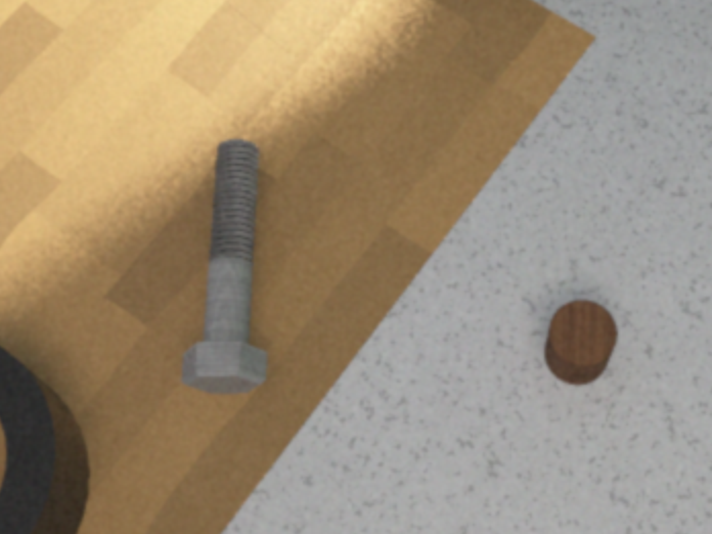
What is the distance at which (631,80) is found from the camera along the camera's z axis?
0.581m

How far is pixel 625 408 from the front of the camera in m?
0.523

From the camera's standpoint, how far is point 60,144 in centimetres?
59.1

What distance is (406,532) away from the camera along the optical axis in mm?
512
